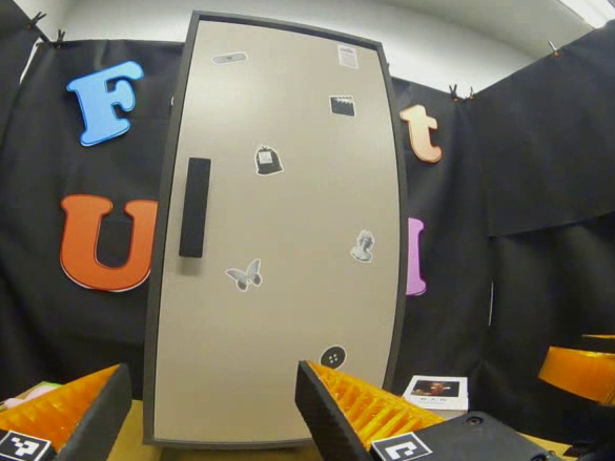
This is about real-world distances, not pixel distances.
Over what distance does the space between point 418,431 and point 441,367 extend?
112.1cm

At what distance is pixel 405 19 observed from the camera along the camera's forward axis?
5.249 feet

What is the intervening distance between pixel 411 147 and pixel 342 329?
2.911ft

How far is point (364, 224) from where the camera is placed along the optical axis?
49.5cm

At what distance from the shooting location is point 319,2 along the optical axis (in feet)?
5.037

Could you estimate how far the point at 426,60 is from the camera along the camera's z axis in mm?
1561

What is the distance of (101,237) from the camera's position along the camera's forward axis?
0.759 metres

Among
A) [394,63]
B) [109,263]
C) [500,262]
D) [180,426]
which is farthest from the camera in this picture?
[394,63]

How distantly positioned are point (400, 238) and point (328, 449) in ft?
1.439

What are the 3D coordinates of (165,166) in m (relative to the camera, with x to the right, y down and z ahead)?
(-0.189, -0.099, 0.416)

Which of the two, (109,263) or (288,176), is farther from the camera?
(109,263)

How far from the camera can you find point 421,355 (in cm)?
99.2

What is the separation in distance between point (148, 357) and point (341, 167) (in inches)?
16.09

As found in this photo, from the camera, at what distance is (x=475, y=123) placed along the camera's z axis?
1166mm

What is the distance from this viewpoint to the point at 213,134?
44.2cm

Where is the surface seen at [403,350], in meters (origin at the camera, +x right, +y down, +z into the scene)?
(0.320, 0.420, 0.977)

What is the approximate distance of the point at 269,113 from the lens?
47.5 centimetres

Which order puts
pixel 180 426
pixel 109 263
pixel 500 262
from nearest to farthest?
pixel 180 426 < pixel 109 263 < pixel 500 262

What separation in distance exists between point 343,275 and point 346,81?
0.367 meters

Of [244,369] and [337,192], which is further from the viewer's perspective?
[337,192]

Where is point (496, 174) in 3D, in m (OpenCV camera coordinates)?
(0.703, -0.211, 1.075)

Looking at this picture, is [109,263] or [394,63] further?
[394,63]

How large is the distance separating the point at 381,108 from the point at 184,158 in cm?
34.7
